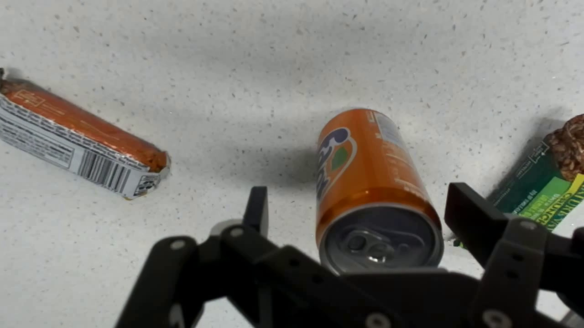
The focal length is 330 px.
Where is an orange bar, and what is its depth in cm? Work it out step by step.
Pixel: (82, 141)
Endpoints: (60, 167), (88, 112)
Apparent size = √((88 - 60)² + (167 - 112)²) = 62 px
True size ≈ 4.3 cm
Distance from the camera = focal length · true size / apparent size = 330 · 4.3 / 62 = 22.9 cm
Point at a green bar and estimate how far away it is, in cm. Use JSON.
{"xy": [531, 192], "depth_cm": 21.6}
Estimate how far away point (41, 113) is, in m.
0.216
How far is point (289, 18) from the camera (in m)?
0.198
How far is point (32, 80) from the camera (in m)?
0.227
